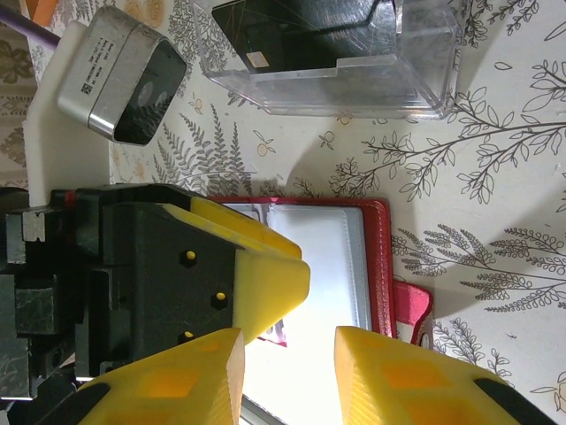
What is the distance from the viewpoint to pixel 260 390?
10.79 inches

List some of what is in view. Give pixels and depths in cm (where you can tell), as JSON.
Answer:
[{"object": "clear box", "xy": [353, 80]}, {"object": "dark card", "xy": [293, 32], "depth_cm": 14.0}]

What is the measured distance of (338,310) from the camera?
0.188 m

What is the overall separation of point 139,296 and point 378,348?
0.079 meters

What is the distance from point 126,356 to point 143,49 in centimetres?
10.7

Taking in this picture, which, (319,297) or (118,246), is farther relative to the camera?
(319,297)

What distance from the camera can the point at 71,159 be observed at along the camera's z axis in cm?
13.2

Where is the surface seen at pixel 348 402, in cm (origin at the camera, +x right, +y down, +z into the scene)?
(1.4, 4.3, 7.7)

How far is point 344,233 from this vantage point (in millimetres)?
175

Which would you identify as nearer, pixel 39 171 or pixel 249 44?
pixel 39 171

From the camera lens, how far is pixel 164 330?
0.378 feet

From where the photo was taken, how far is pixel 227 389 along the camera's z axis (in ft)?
0.236

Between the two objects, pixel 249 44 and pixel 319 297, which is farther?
pixel 319 297

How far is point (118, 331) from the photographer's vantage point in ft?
0.387

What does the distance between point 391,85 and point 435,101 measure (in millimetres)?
25

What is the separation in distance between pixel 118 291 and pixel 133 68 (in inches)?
3.01

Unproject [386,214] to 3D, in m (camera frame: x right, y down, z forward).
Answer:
(0.048, 0.001, 0.163)

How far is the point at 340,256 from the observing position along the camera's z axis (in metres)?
0.180
